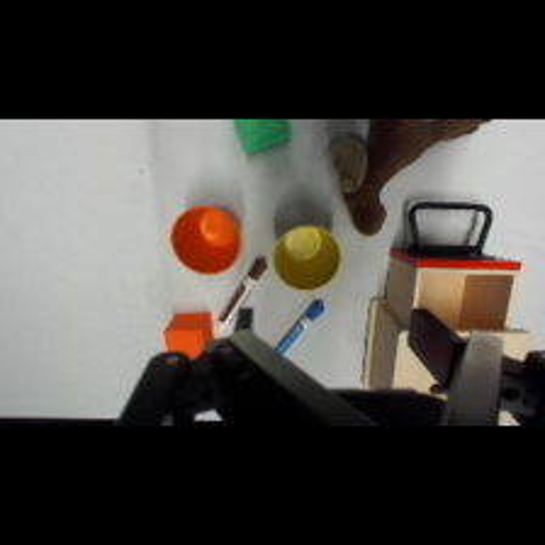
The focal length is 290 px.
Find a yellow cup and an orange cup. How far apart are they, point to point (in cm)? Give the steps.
Yellow cup: at (305, 259), depth ≈ 41.8 cm
Orange cup: at (208, 242), depth ≈ 40.8 cm
Offset across the image ≈ 13.8 cm
Depth offset = 41.8 − 40.8 = 1.0 cm
Straight-line distance = √(offset across the image² + depth offset²) = √(13.8² + 1.0²) = 13.8 cm
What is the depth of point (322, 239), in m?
0.396
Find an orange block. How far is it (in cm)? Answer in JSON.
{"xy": [186, 334], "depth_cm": 41.2}
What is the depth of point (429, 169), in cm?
37.9
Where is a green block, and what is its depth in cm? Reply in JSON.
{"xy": [256, 135], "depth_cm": 32.4}
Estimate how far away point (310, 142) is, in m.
0.371
